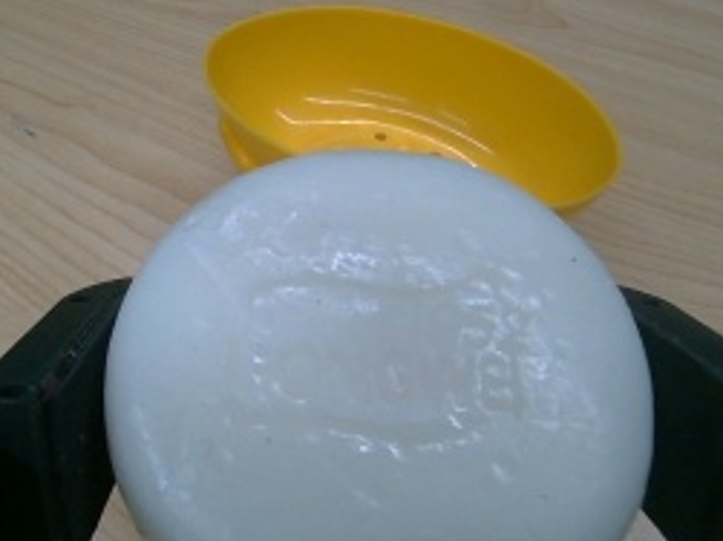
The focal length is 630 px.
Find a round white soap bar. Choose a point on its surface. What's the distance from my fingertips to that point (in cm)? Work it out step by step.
Where the fingertips would meet: pixel (353, 332), depth ≈ 11.2 cm
Round white soap bar: pixel (378, 404), depth ≈ 6.8 cm
Forward = object depth - fingertip depth = 6.8 - 11.2 = -4.4 cm
Right of the fingertips ≈ -0.1 cm
Down from the fingertips ≈ 0.5 cm
Straight-line distance = √(forward² + right² + down²) = √((-4.4)² + (-0.1)² + 0.5²) = 4.4 cm
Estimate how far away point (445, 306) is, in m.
0.07
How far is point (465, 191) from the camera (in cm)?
8.1
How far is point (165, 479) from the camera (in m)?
0.07
